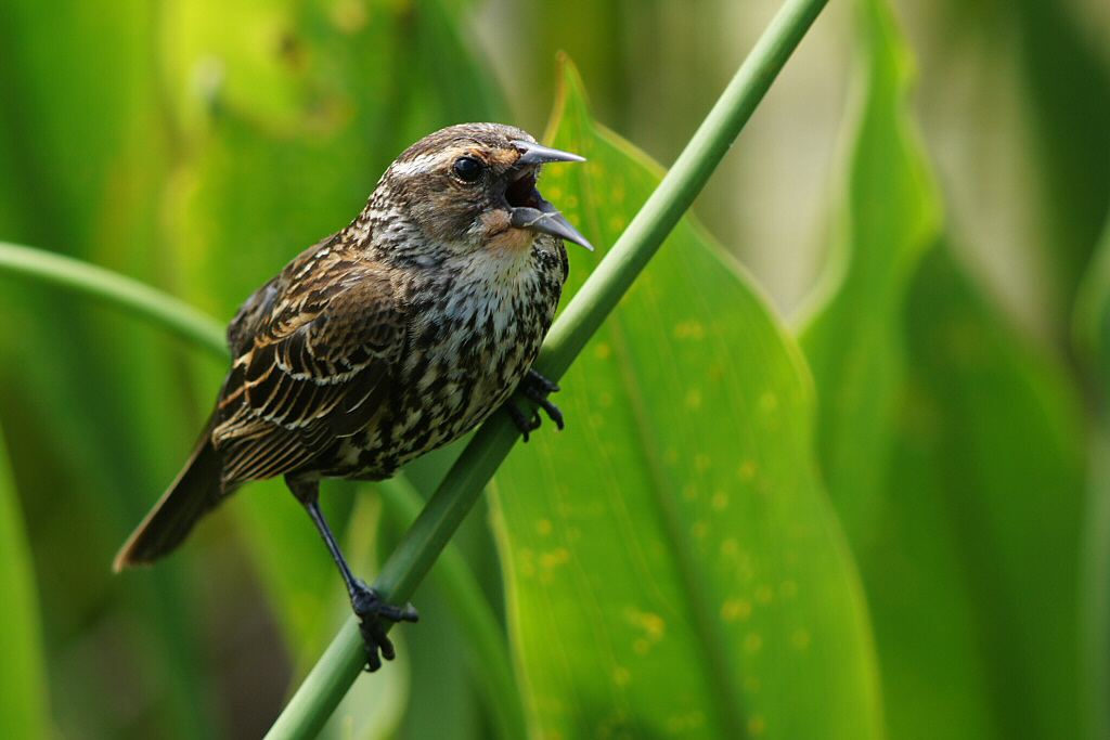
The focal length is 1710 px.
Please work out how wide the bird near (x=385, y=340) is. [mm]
~81 millimetres

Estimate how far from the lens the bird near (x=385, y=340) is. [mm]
~468 millimetres

